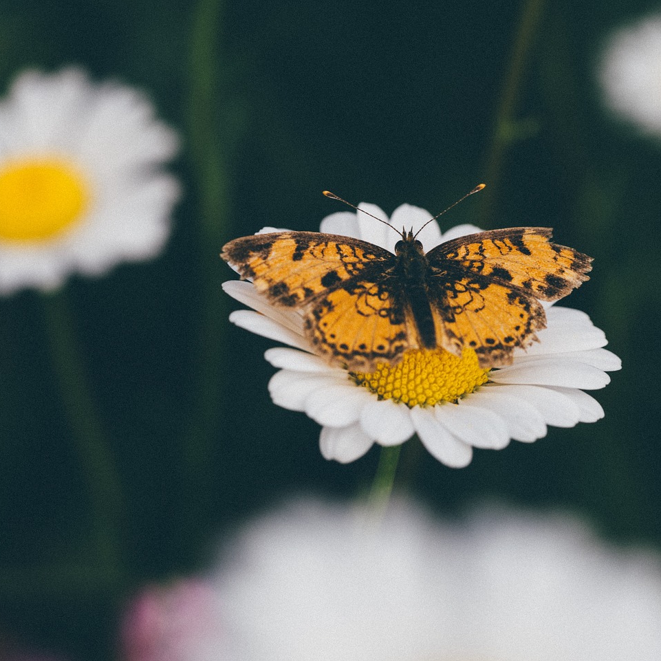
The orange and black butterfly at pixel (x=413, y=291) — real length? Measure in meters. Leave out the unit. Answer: 0.035
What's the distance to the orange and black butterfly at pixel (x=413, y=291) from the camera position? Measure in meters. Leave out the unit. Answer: 0.134
